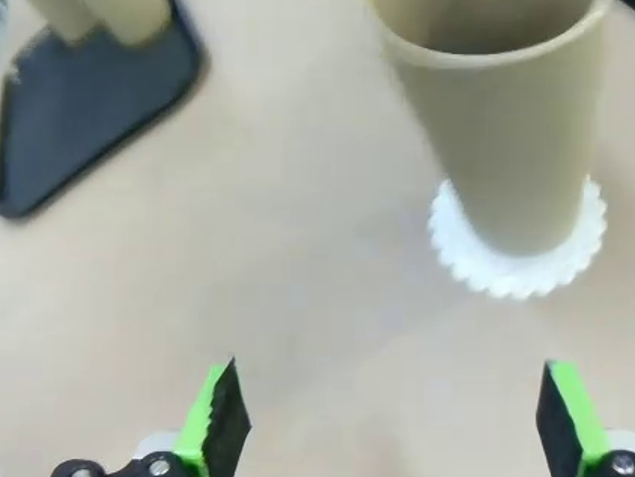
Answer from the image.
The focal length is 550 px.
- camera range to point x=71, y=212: 0.441 meters
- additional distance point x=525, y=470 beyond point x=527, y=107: 0.068 meters
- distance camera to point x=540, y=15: 0.203 meters
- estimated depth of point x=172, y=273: 0.364 meters
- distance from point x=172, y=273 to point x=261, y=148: 0.107 meters
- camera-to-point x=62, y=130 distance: 0.504 meters
